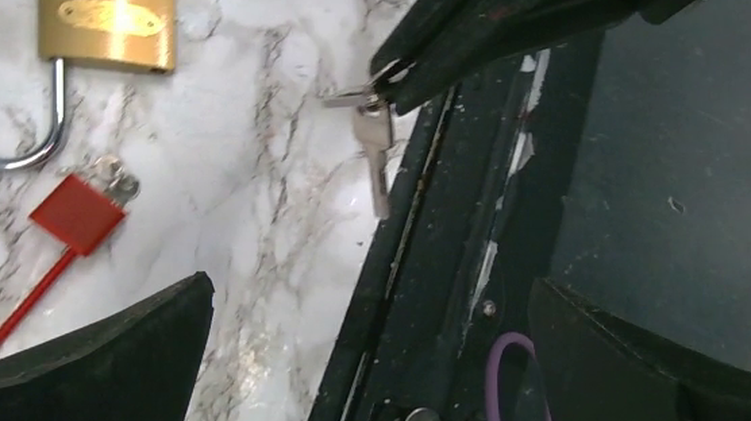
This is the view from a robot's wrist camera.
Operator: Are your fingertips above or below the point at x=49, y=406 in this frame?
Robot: The fingertips appear above the point at x=49, y=406 in the frame.
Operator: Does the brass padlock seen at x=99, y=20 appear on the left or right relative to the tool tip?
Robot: Left, as far as I can tell.
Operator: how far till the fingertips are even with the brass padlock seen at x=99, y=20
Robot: Close to 7.2 in.
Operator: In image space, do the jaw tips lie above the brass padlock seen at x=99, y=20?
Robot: No.
